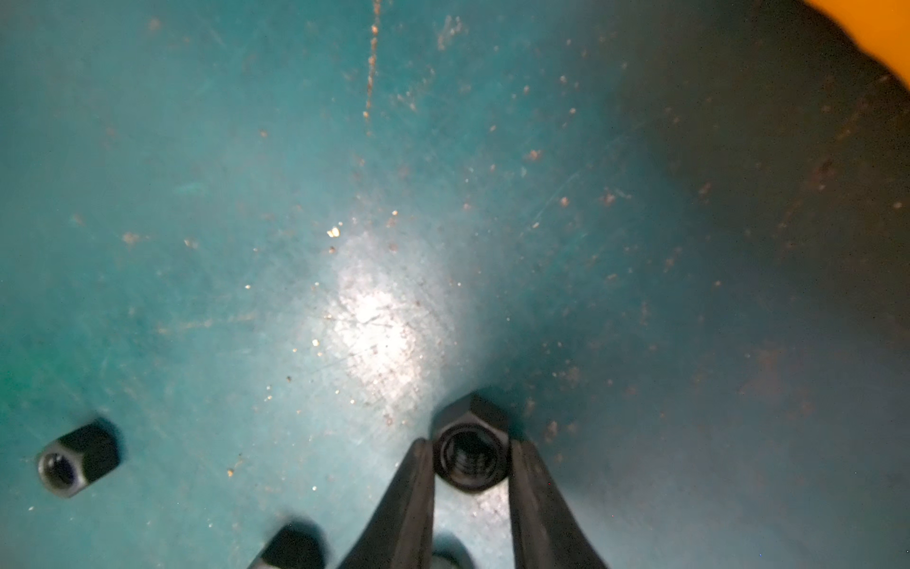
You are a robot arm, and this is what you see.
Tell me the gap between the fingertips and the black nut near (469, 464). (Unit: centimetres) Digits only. 0.6
